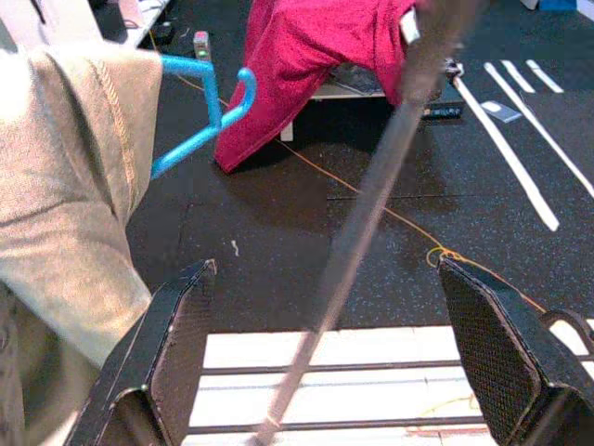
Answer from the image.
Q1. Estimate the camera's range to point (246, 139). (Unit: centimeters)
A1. ~123.5 centimeters.

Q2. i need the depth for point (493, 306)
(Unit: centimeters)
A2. ~8.3 centimeters.

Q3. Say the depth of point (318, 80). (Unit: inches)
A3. ~42.9 inches.

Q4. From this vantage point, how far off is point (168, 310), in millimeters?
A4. ~79 millimeters.

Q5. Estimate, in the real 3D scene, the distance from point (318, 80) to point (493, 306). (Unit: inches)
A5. ~42.9 inches.

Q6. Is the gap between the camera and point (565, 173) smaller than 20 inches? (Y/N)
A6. N.

